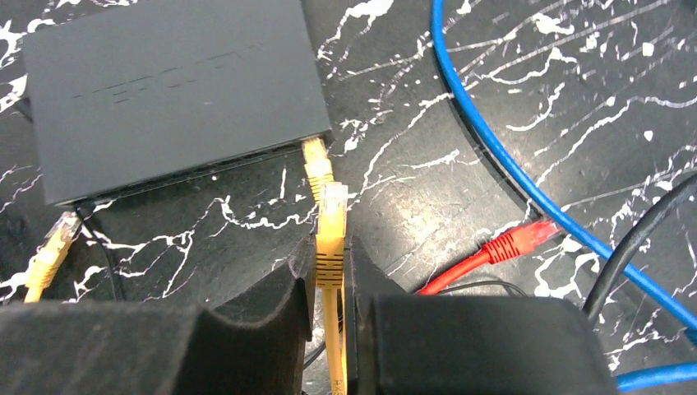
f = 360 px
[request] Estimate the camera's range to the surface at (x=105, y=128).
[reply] 0.189 meters
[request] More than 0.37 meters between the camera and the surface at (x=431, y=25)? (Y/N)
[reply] N
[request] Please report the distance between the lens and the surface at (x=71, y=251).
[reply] 0.211 meters
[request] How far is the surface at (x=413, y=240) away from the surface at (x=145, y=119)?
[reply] 0.157 meters
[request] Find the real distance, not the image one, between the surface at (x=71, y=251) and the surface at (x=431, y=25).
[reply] 0.251 meters
